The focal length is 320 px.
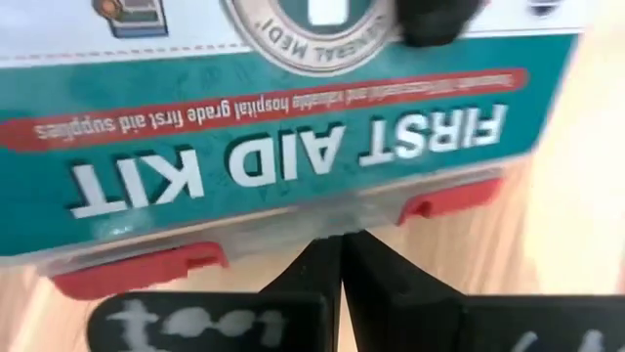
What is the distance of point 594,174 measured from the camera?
0.451ft

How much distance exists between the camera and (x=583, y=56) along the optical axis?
0.473 ft

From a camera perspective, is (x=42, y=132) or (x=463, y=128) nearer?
(x=42, y=132)

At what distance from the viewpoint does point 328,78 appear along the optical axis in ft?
0.196

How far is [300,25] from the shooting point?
0.055 metres

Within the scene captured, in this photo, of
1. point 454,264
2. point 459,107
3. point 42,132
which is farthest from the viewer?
point 454,264

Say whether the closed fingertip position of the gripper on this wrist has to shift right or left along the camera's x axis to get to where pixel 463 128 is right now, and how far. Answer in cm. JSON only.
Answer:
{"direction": "right", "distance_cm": 2.5}

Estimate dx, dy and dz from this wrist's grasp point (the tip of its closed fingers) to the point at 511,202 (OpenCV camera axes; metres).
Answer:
(0.074, -0.009, 0.025)

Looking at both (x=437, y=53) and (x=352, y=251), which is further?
(x=352, y=251)

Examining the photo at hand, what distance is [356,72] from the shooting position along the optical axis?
2.39 inches

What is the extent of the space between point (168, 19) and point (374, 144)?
1.77 inches

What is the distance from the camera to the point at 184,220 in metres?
0.064

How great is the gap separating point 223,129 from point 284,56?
0.67 inches

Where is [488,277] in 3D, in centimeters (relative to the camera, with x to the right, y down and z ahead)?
(7.2, 4.0, 13.1)

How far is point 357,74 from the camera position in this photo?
6.1 centimetres

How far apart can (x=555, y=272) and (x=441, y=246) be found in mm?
50

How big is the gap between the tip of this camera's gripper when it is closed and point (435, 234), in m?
0.045

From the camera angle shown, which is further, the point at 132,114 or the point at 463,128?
the point at 463,128

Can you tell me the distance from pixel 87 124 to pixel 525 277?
157mm

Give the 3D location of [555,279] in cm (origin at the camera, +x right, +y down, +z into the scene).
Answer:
(10.1, 4.2, 13.2)

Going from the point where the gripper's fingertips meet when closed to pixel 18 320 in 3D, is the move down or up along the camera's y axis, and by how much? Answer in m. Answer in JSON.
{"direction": "down", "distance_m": 0.034}

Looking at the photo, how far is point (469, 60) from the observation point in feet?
0.217

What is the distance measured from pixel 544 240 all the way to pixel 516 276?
2.0cm

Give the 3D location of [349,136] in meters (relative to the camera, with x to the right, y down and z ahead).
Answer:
(0.007, -0.009, 0.067)

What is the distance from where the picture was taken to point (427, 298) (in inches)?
2.22

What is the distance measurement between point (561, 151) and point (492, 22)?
105 mm

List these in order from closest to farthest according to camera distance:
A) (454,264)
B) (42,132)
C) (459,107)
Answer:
1. (42,132)
2. (459,107)
3. (454,264)
